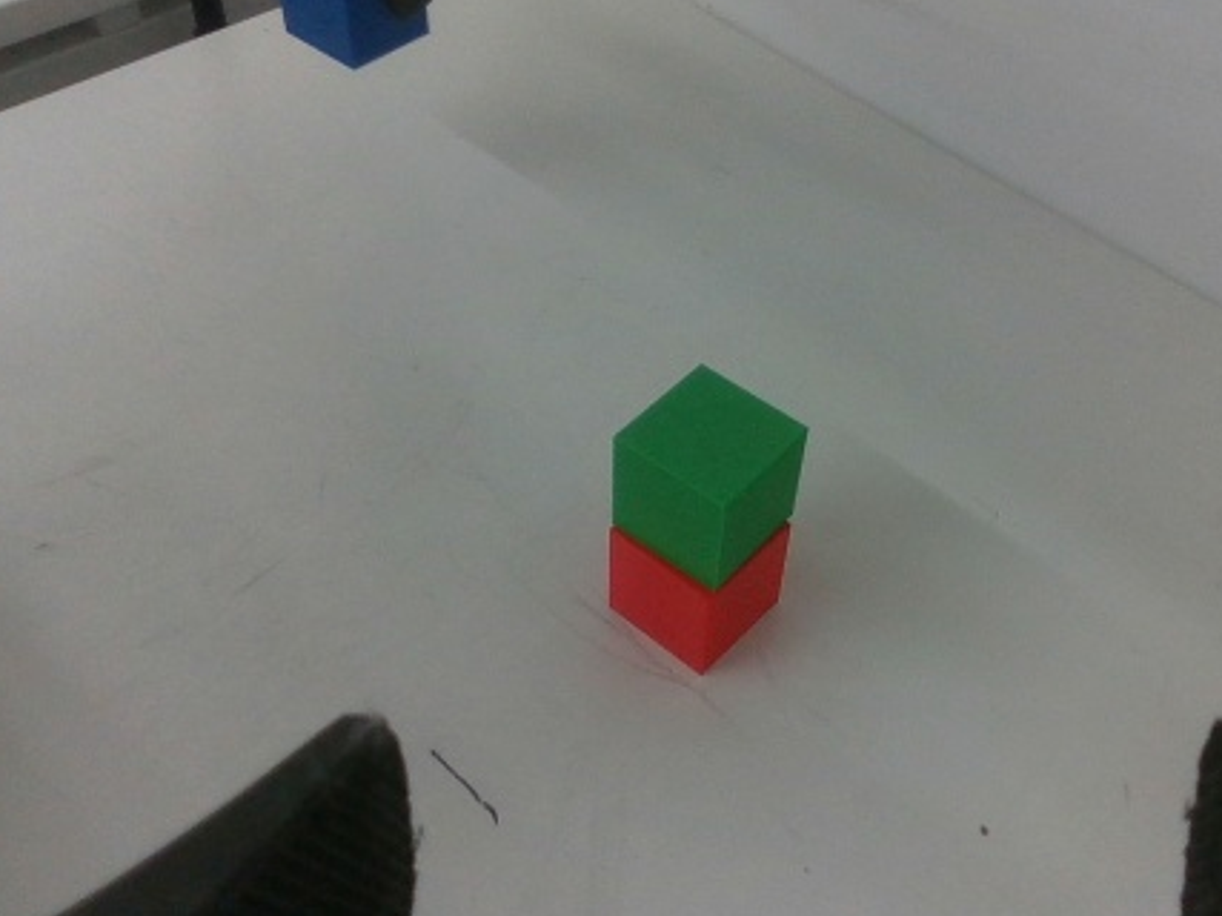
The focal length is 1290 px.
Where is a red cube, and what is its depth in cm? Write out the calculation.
Position in the image: (696, 599)
Opposite edges: (610, 600), (776, 597)
Span in the image = √((776 - 610)² + (600 - 597)²) = 166 px
Real span ≈ 6.6 cm
Depth = focal length · real span / span in the image = 1290 · 6.6 / 166 = 51.3 cm
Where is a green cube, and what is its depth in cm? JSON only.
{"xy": [714, 465], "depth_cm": 44.6}
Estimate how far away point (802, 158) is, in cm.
74.9
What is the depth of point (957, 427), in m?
0.61
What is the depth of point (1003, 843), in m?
0.47
